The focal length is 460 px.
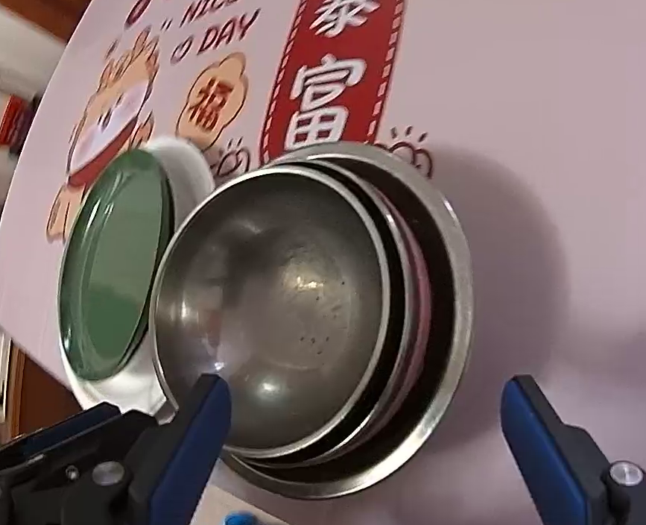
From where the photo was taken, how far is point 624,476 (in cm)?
6.6

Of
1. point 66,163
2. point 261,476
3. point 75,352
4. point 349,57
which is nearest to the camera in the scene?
point 261,476

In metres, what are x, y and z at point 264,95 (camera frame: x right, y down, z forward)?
(-0.043, -0.118, 0.308)

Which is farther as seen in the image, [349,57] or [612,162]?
[349,57]

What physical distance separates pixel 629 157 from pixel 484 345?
108 millimetres

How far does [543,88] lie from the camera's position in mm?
195

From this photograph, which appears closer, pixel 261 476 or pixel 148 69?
pixel 261 476

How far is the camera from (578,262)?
17.0 centimetres

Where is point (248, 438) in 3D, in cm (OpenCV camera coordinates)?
(-2.8, 6.3, 15.4)

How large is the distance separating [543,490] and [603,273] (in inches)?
4.61

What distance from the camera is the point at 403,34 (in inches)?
9.93

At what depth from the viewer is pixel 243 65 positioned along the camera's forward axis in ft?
1.10

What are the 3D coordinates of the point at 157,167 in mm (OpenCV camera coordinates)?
(-110, -62, 283)

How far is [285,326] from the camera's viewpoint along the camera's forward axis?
169mm

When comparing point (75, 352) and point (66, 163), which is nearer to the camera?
point (75, 352)

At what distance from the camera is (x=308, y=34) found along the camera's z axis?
0.30m

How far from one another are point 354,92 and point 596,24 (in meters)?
0.15

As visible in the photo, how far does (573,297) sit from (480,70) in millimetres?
129

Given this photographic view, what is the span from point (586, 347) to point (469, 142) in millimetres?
113

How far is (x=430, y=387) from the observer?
142mm

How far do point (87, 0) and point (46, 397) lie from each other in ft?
4.81

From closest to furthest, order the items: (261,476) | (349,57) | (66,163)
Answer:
(261,476), (349,57), (66,163)

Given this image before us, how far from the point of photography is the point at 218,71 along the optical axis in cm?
35.1
